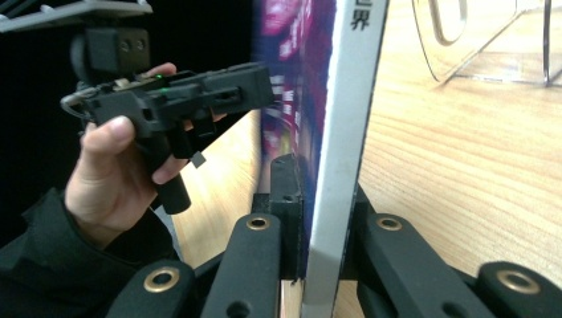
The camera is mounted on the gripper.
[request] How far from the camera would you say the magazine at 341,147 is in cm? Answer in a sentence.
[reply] The magazine at 341,147 sits about 6 cm away.
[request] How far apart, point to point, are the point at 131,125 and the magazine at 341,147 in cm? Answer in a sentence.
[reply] That's roughly 17 cm.
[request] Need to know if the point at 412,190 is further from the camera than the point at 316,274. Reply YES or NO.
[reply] YES
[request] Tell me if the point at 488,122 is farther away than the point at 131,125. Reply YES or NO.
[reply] YES
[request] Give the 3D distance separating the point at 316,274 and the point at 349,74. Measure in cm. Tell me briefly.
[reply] Straight line: 5 cm.
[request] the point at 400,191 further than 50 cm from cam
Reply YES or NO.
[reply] NO
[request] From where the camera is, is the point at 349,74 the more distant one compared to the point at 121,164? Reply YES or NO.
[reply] NO
